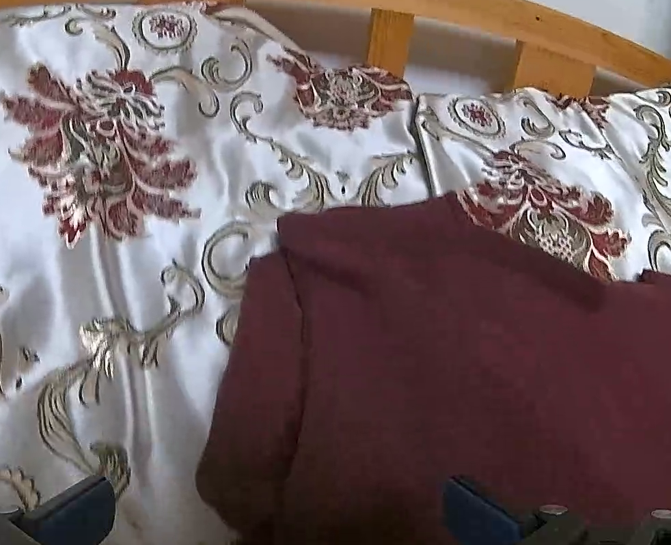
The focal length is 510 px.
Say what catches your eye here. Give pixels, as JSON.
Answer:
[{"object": "maroon garment", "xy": [499, 364]}]

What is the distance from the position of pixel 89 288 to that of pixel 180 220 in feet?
0.325

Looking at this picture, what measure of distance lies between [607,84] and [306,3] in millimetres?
418

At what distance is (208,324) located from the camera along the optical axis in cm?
27.9

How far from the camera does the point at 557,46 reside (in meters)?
0.571

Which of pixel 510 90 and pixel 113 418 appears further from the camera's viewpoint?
pixel 510 90

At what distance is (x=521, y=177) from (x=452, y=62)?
0.244m

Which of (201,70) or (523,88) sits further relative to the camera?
(523,88)

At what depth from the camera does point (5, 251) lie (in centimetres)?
24.4

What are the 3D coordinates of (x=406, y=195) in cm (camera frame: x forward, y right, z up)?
(41.0, 5.8, 6.3)

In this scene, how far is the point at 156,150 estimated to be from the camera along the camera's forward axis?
367 millimetres

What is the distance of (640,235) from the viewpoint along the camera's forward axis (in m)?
0.410

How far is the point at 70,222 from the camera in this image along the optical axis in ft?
0.900

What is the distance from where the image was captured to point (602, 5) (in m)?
0.600

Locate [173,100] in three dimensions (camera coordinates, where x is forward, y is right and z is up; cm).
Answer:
(40.0, -13.2, 14.9)

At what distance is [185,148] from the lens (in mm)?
384

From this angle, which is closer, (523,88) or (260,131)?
(260,131)

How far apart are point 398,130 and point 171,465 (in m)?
0.381
